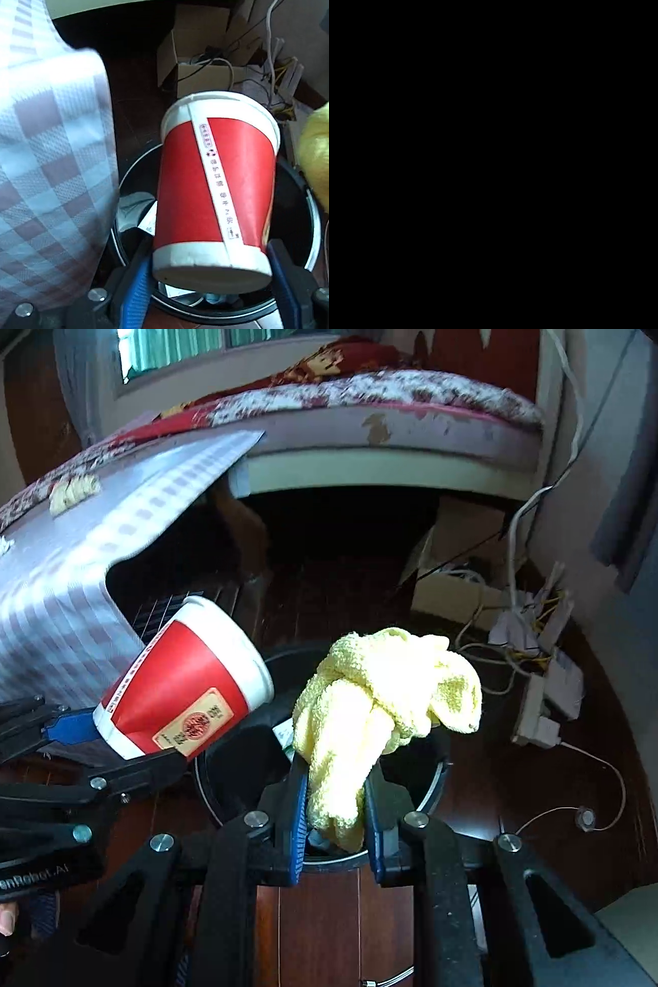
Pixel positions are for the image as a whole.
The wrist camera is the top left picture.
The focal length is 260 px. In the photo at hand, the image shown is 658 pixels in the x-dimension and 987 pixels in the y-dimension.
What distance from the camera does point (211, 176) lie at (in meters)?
0.097

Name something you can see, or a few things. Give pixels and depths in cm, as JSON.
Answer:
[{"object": "cardboard box", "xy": [191, 55], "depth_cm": 86.2}, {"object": "round black bin", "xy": [307, 255], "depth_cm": 23.0}]

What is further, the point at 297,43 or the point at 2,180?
the point at 297,43

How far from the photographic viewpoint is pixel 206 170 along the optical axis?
0.100 meters

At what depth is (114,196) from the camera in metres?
0.148

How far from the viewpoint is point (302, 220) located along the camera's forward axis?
0.900 ft

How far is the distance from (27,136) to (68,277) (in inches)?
5.53

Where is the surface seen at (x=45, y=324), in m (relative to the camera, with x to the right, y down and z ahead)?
(-0.043, 0.052, 0.069)

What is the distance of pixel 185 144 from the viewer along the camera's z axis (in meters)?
0.112

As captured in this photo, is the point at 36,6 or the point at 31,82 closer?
the point at 31,82

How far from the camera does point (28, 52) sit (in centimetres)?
9.8

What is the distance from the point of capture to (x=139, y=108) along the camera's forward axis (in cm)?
71.2

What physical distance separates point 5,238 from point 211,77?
67.0 centimetres

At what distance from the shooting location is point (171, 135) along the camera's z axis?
122 millimetres

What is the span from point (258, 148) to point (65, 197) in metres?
0.091

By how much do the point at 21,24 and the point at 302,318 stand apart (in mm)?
201

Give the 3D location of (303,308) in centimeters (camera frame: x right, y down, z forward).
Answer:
(4.1, 4.4, 6.2)

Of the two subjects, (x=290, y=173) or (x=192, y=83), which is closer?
(x=290, y=173)
